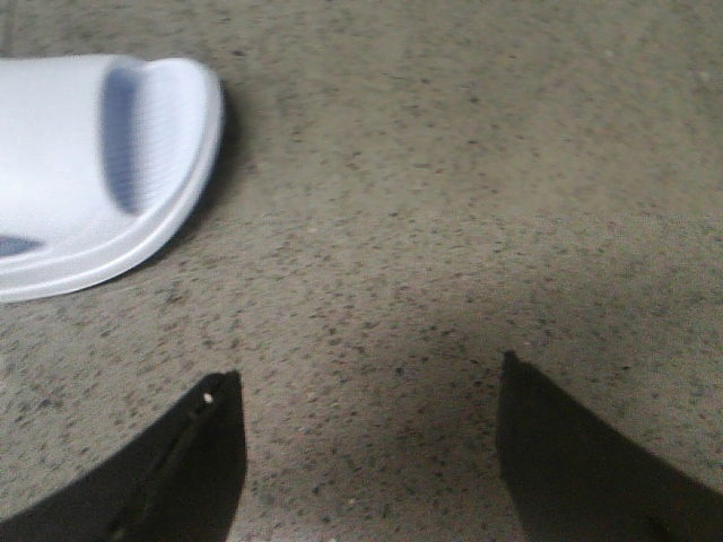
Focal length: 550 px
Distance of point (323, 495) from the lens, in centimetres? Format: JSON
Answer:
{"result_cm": 21.7}
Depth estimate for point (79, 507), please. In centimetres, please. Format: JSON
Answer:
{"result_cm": 6.9}
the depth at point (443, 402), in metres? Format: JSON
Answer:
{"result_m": 0.228}
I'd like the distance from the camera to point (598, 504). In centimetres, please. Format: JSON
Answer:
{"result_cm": 7.2}
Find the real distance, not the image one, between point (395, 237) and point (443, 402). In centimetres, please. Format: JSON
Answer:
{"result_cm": 7.6}
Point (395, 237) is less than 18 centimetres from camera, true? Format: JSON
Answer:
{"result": false}
